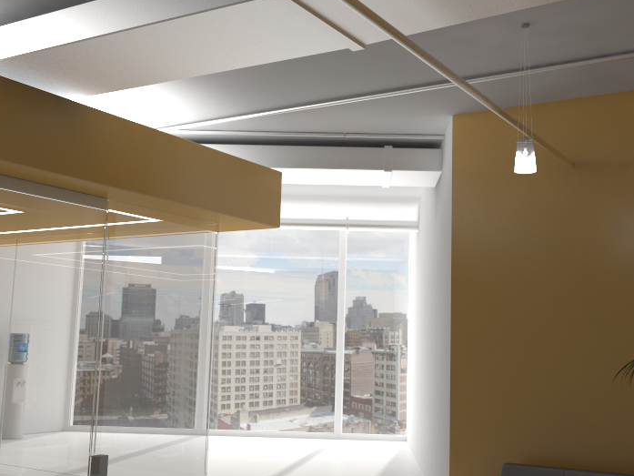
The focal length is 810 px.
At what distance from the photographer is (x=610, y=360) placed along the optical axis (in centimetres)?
783

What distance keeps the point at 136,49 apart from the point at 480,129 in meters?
4.23

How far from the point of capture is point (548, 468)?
7.69 meters

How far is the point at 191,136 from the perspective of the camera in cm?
1046

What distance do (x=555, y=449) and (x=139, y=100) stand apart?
18.9ft

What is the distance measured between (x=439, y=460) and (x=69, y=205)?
5196 millimetres

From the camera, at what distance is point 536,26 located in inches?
259

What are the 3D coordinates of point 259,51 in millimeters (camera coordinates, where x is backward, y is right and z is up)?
(-6053, -428, 1396)

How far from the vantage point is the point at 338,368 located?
54.9ft

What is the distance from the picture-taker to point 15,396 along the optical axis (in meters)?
7.29

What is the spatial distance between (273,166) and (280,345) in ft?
23.9

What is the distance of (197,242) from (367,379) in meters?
8.25

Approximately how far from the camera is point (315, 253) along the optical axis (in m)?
17.1

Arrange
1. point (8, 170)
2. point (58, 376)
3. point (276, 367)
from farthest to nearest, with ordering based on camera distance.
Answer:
point (276, 367) > point (58, 376) > point (8, 170)

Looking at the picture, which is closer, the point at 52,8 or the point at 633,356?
the point at 52,8

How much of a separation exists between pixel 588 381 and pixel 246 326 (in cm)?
1000

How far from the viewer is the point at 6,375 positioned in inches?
285

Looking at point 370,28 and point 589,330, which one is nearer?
point 370,28

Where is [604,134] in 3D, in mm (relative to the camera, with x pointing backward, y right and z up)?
(-8157, 2938, 1060)

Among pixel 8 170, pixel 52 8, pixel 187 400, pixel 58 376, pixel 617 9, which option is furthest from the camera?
pixel 187 400

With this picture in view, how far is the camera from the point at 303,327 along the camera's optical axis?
16.9 metres

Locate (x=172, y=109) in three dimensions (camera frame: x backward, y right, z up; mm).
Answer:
(-9318, -1659, 1473)

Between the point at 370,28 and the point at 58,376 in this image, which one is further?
the point at 58,376
